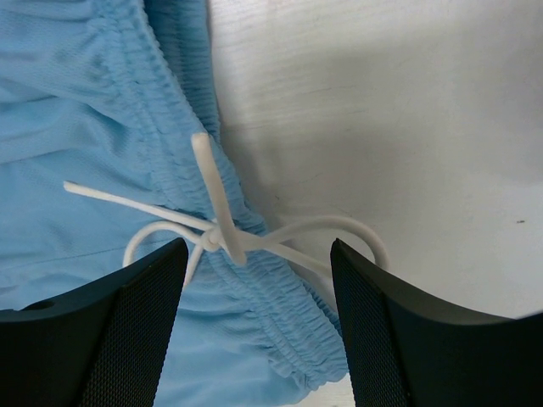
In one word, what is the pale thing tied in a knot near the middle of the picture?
Drawstring

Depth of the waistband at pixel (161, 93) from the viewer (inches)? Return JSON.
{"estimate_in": 6}

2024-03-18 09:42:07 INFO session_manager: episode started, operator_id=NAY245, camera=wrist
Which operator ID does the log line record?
The log line records the operator ID NAY245.

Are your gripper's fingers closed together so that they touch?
No, they're apart.

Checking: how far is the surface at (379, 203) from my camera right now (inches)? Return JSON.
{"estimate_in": 8}

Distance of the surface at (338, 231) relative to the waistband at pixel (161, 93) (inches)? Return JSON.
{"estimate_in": 5}

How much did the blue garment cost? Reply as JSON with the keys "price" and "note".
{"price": null, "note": "The photo doesn't show what the garment cost."}

